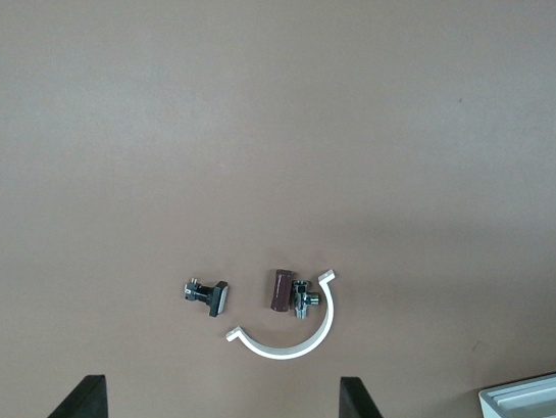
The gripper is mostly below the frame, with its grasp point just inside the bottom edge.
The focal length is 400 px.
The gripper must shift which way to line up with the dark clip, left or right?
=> Left.
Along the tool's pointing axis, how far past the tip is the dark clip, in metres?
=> 0.443 meters.
